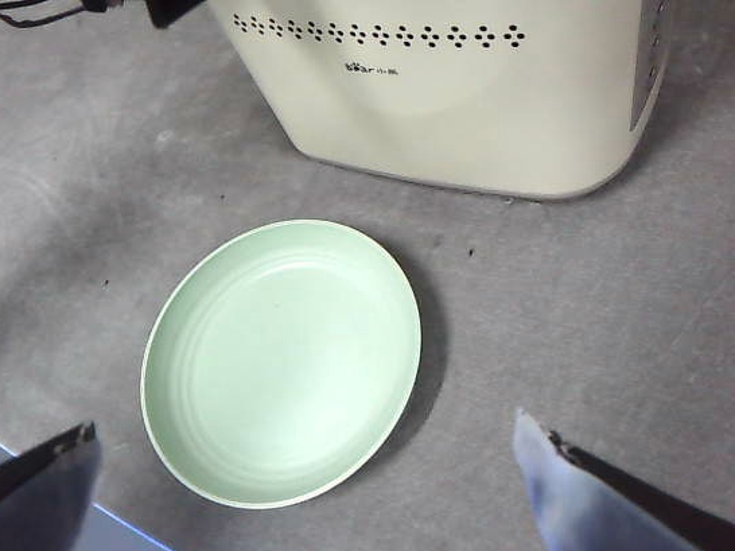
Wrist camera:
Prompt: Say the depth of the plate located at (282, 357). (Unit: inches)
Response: 16.2in

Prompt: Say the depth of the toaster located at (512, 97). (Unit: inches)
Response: 12.1in

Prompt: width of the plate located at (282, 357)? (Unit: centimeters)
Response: 19.6cm

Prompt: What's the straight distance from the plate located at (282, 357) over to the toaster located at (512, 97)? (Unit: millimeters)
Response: 211mm

